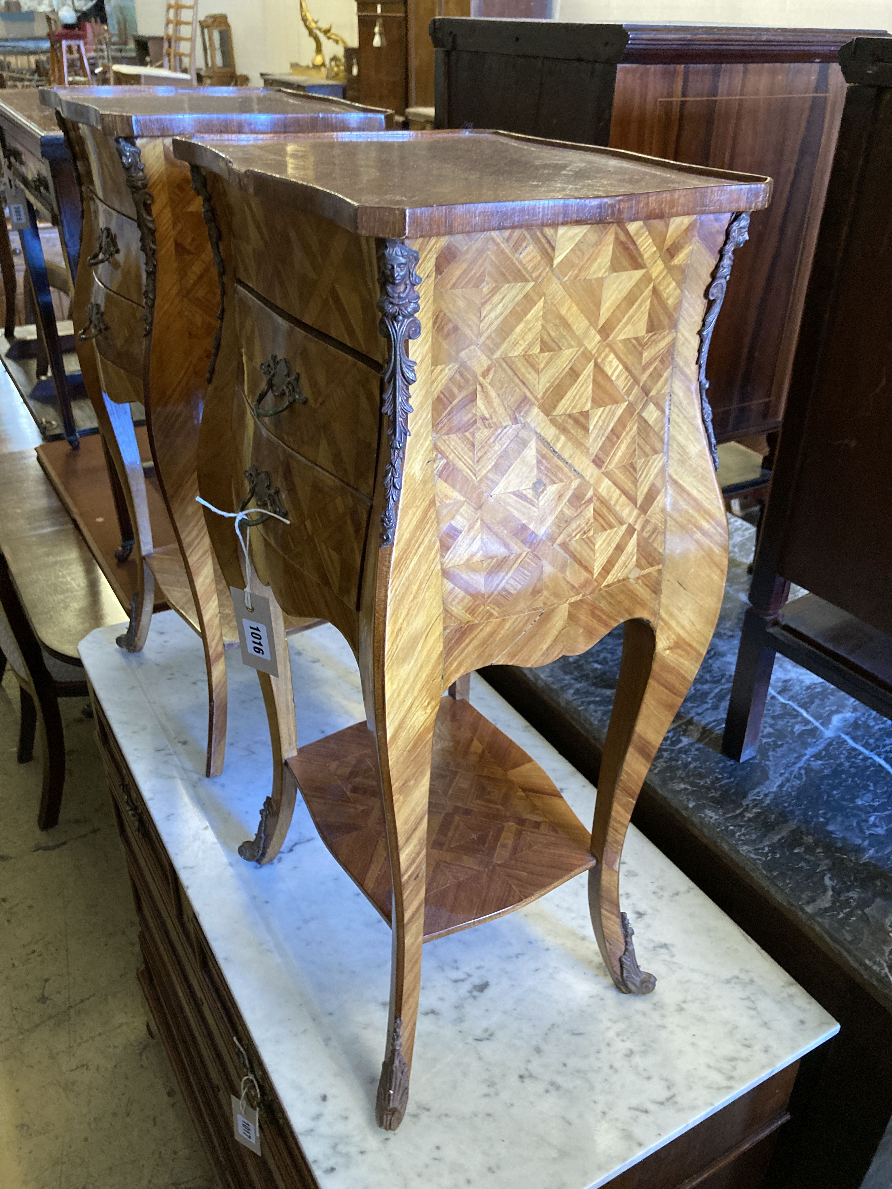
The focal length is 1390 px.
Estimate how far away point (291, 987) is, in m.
1.133
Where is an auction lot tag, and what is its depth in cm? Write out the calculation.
Location: (255, 632)
Edge pixels: (237, 586), (270, 676)
Size in pixels = sqrt((270 - 237)**2 + (676 - 586)**2) = 96 px
Real size ~ 7.5 cm
Distance from the camera = focal length * real size / size in pixels = 1390 * 7.5 / 96 = 108.6 cm
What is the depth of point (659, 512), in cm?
95.8
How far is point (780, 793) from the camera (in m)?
1.297
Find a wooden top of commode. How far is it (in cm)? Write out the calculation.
Location: (469, 179)
Edge pixels: (174, 150), (769, 193)
Size in pixels = sqrt((769 - 174)**2 + (193 - 150)**2) = 597 px
Real size ~ 37.4 cm
Distance from the camera = focal length * real size / size in pixels = 1390 * 37.4 / 597 = 87.1 cm
